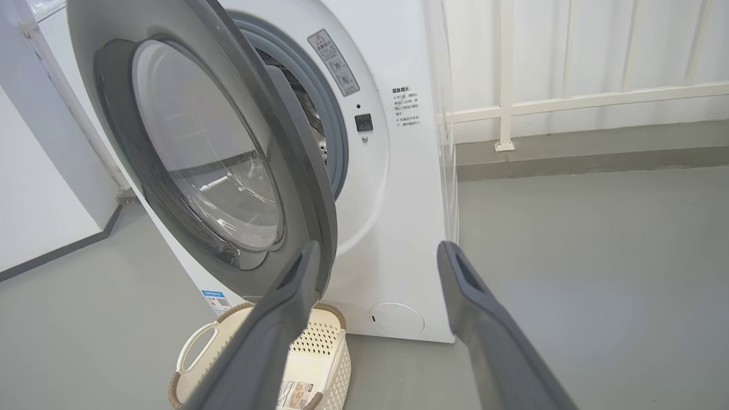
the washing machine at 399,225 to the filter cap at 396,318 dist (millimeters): 212
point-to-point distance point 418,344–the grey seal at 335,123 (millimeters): 456
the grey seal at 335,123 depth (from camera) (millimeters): 398
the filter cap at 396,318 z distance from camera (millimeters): 549
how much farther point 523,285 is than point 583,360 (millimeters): 167
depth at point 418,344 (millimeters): 585
